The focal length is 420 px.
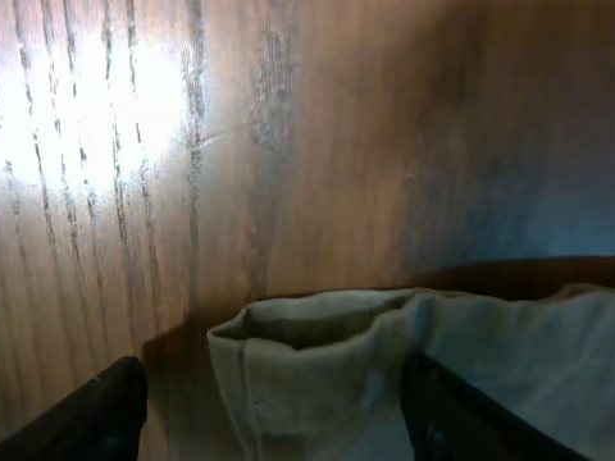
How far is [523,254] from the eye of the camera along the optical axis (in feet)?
0.298

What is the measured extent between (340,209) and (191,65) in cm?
4.1

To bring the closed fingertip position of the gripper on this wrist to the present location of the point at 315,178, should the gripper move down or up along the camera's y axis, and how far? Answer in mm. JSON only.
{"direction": "up", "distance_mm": 44}

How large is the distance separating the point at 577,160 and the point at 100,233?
0.326ft

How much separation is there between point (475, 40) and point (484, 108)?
0.041 feet

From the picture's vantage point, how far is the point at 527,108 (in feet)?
0.270

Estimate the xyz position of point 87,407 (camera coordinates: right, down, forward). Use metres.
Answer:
(-0.037, 0.030, 0.066)

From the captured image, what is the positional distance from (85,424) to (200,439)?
47 mm

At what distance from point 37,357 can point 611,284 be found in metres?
0.132

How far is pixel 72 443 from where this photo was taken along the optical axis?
0.196 feet

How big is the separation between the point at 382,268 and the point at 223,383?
0.044m

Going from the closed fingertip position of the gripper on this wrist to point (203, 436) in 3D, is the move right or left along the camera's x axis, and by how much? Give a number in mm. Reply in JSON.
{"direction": "left", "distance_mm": 18}

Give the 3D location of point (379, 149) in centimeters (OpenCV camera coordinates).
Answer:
(1.4, -1.6, 8.4)

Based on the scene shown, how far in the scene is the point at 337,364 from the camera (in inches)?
3.56

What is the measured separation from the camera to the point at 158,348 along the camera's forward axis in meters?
0.096

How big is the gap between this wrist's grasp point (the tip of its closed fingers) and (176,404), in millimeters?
27

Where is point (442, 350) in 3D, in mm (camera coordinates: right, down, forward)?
(29, 26, 91)

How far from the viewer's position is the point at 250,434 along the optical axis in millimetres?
98

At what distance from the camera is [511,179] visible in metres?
0.086

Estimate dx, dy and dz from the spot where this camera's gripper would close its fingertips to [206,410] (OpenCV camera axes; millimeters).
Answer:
(-17, 11, 7)

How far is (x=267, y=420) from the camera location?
9.6 cm

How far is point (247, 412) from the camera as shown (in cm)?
9.5
